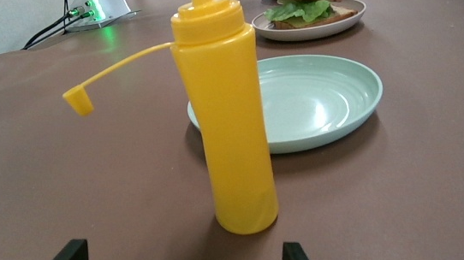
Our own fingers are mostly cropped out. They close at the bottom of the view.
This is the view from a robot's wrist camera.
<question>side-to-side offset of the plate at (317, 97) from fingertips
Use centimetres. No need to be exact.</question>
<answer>right: 13 centimetres</answer>
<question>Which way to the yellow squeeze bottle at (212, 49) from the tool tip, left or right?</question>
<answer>right</answer>
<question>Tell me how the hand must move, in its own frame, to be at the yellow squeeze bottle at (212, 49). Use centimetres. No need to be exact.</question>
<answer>right: 1 centimetre, up: 10 centimetres, forward: 1 centimetre</answer>
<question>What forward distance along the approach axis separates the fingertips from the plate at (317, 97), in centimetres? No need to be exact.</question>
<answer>20 centimetres</answer>
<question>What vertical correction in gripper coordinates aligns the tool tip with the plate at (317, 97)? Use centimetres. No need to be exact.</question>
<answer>up: 7 centimetres</answer>
